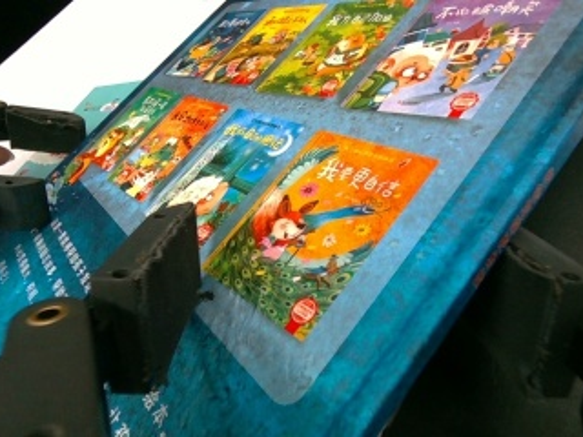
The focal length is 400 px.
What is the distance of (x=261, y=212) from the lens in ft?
0.327

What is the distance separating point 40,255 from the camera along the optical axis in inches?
6.56

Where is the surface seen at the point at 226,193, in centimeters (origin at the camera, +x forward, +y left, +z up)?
(11.5, 1.9, 0.7)

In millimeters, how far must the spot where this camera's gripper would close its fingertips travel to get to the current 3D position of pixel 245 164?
34

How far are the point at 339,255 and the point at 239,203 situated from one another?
0.124 ft

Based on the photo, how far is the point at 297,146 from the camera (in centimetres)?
11.0

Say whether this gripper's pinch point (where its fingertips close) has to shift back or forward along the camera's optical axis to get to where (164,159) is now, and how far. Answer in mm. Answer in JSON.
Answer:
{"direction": "forward", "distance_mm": 51}

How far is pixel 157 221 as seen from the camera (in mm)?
86

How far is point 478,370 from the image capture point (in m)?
0.100

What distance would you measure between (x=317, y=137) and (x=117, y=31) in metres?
0.353

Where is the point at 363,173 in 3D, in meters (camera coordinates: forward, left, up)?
(0.090, -0.016, 0.010)

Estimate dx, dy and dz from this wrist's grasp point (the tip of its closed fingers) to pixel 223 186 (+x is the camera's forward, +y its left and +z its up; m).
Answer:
(0.006, 0.030, 0.016)

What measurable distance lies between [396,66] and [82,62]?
0.348m

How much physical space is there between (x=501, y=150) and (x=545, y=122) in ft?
0.055

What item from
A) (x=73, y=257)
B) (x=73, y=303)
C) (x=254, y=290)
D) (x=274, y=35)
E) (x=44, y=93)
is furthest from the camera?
(x=44, y=93)

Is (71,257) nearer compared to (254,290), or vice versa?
(254,290)

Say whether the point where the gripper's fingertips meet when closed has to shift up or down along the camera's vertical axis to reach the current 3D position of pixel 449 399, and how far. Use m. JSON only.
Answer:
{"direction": "down", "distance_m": 0.039}

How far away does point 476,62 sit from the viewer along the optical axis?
0.094 m

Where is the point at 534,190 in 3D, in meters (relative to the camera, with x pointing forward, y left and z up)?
(0.074, -0.046, 0.005)

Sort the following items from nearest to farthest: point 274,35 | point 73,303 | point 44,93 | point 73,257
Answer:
point 73,303 < point 73,257 < point 274,35 < point 44,93

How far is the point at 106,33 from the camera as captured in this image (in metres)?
0.379

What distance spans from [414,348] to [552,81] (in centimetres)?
7.3

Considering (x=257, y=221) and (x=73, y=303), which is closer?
(x=73, y=303)

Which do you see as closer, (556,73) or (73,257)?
(556,73)

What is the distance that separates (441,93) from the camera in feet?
0.306

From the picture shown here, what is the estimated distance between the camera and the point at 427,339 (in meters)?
0.063

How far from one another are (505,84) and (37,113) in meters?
0.225
